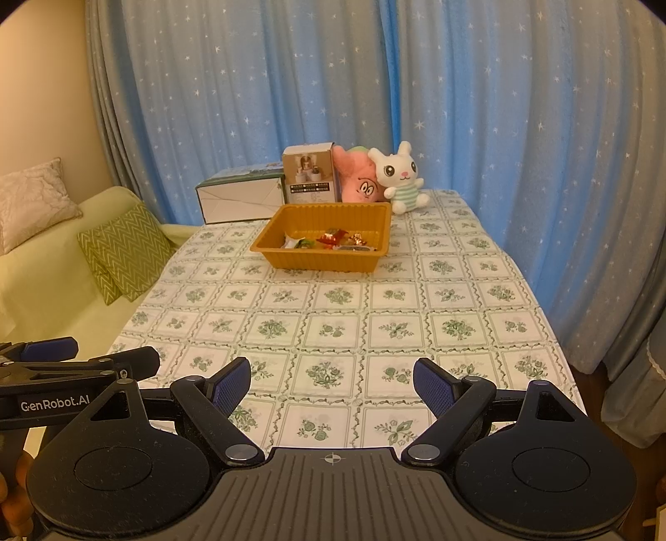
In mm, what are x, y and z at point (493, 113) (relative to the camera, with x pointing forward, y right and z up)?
(785, 517, 557)

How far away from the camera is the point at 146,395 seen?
7.9 cm

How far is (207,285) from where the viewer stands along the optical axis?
646 millimetres

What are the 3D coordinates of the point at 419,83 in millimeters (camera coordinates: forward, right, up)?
(770, 264, 619)

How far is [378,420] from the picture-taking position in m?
0.36

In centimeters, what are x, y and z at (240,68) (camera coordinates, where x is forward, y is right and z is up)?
(92.8, -34.5, 82.7)

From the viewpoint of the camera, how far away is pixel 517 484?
0.138 feet

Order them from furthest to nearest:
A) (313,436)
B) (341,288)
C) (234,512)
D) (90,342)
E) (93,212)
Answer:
1. (93,212)
2. (90,342)
3. (341,288)
4. (313,436)
5. (234,512)

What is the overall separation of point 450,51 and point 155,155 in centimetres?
140.7

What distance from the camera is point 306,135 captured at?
1.04 m

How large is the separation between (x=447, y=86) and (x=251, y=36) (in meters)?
0.73

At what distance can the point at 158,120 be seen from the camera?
119.7cm

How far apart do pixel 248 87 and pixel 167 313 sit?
903 mm

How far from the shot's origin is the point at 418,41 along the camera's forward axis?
2.245 ft

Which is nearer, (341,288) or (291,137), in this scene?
(341,288)

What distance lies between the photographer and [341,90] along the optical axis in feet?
2.96

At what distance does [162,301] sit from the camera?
2.005ft

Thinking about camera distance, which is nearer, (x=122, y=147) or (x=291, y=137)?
(x=291, y=137)

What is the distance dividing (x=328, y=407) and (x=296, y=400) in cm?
4.5

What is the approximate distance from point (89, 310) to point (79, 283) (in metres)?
0.14

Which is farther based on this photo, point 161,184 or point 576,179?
point 161,184

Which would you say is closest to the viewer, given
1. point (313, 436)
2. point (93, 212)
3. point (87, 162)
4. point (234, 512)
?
point (234, 512)

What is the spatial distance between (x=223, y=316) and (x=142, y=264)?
100.7 centimetres
